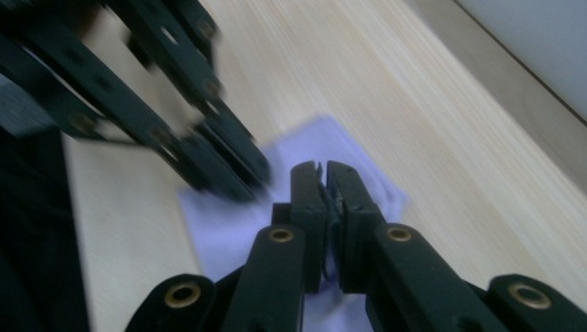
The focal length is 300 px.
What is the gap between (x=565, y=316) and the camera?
0.046 meters

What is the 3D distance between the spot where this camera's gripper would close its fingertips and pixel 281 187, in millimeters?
45

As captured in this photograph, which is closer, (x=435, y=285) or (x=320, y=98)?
(x=435, y=285)

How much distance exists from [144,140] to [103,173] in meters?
0.081

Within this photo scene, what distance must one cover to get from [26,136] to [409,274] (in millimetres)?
390

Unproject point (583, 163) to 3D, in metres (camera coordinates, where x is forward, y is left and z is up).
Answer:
(0.153, -0.149, 0.002)

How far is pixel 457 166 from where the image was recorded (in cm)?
15.6

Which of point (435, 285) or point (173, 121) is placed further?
point (173, 121)

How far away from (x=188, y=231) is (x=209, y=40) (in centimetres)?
9.0

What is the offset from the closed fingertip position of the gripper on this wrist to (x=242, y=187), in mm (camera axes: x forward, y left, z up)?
(11, 29, 0)

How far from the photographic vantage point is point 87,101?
0.311ft

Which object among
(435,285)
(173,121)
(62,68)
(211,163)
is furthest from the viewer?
(173,121)

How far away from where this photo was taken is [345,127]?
16.9 cm

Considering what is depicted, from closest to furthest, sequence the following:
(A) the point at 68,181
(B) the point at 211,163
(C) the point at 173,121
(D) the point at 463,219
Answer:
(B) the point at 211,163
(D) the point at 463,219
(C) the point at 173,121
(A) the point at 68,181

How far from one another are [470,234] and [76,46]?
172mm

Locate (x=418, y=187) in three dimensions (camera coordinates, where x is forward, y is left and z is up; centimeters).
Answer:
(15.3, -6.4, -1.0)

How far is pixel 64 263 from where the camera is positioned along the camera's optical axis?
0.760 feet

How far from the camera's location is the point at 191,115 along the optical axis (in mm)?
176

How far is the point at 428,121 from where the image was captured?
0.168 metres

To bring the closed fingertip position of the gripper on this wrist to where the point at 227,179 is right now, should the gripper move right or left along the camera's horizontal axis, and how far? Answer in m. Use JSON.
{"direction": "left", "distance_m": 0.035}

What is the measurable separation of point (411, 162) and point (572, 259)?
81mm

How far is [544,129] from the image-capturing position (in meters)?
0.162

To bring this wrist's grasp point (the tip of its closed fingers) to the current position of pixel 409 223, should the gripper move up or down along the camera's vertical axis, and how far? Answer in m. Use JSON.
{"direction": "down", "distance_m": 0.019}

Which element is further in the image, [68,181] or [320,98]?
[68,181]

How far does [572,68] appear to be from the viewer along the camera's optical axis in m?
0.153

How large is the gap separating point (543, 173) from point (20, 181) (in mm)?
385

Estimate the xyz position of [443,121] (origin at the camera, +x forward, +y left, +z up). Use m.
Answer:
(0.168, -0.085, 0.026)
